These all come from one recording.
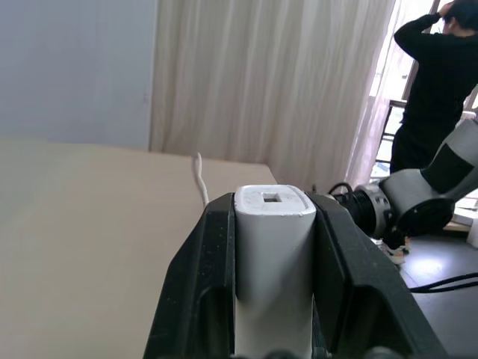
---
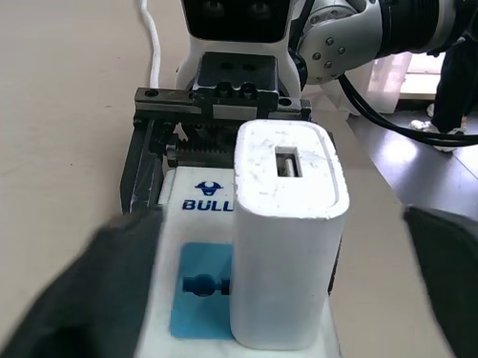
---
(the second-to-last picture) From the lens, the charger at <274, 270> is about 78 millimetres away.
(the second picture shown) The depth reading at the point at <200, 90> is 162 millimetres.
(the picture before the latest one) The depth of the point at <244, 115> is 1648 millimetres.
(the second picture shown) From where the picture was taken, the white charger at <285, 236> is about 81 millimetres away.
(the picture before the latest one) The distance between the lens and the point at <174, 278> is 63 millimetres.
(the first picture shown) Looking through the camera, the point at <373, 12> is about 1501 millimetres away.
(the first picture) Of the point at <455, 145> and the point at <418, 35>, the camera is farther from the point at <418, 35>.
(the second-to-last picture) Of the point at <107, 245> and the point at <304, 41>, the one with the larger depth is the point at <304, 41>.
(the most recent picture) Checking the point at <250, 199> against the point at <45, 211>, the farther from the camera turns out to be the point at <45, 211>.
